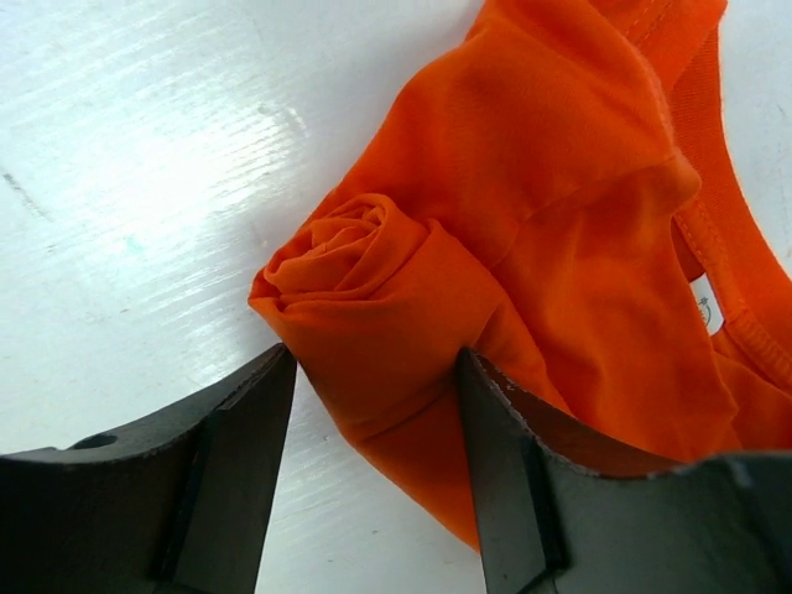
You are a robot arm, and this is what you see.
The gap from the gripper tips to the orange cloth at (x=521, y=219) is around 6 cm.
